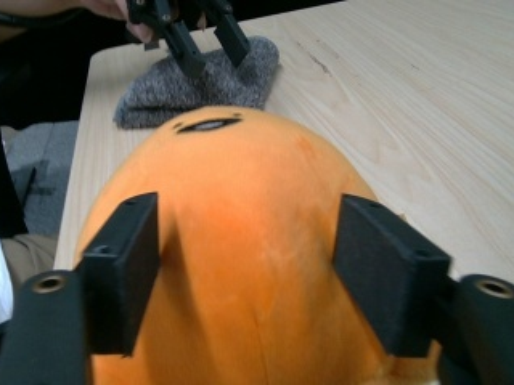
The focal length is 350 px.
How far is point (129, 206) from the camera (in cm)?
8.9
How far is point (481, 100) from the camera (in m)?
0.296
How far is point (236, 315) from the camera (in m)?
0.085
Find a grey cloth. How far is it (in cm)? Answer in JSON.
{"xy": [164, 93], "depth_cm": 30.7}
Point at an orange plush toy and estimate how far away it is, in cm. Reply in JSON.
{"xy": [254, 321], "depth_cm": 8.5}
